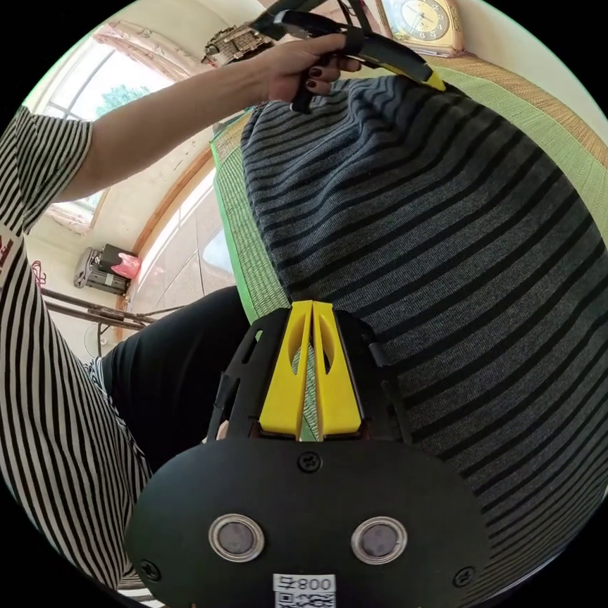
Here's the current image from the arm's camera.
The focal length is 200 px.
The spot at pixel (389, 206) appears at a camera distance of 13.5 cm.
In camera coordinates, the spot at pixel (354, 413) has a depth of 6.1 cm.
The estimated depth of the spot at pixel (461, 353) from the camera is 9.1 cm.
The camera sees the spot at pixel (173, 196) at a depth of 178.8 cm.
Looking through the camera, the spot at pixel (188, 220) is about 134.5 cm away.
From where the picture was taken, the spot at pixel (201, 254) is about 105.8 cm away.
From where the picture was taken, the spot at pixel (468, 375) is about 8.5 cm away.
